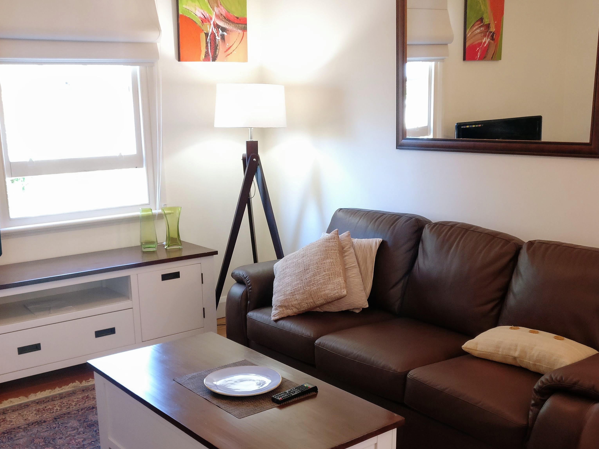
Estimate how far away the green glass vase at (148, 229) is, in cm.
442.7
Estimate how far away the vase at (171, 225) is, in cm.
448.4
